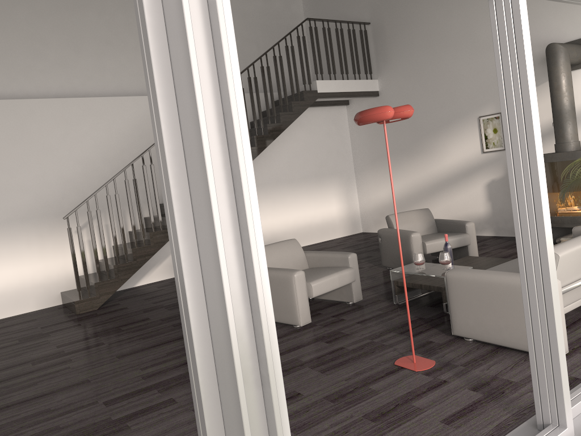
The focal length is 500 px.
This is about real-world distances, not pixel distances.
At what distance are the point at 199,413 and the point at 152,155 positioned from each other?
23.4ft

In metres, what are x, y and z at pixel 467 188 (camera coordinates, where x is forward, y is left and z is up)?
(8.37, -2.94, 0.17)

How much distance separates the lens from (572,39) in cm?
670

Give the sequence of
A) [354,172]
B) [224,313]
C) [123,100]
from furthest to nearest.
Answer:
[354,172] → [123,100] → [224,313]

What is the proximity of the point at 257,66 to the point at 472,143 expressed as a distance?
4737 millimetres

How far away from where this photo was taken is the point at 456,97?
27.2 ft

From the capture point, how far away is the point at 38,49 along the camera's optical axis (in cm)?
820

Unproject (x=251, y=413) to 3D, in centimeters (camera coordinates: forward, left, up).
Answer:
(142, 11, -61)

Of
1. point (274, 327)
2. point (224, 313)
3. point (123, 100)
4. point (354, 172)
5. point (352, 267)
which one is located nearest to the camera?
point (224, 313)

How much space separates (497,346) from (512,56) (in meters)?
2.21

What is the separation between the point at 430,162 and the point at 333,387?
6308 millimetres

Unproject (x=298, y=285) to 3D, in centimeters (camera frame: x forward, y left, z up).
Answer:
(462, -7, -80)

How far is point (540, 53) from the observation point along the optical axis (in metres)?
7.06

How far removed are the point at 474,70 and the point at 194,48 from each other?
7.54 m

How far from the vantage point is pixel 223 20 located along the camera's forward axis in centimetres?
136

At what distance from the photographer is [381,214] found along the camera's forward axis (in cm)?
1012

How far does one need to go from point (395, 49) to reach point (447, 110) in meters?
1.63

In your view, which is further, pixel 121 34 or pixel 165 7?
pixel 121 34

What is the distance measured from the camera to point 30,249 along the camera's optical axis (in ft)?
23.4

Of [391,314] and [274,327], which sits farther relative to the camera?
[391,314]

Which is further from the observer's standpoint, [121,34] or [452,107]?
[121,34]

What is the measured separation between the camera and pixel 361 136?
1027 cm

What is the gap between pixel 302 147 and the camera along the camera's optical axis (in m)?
9.87
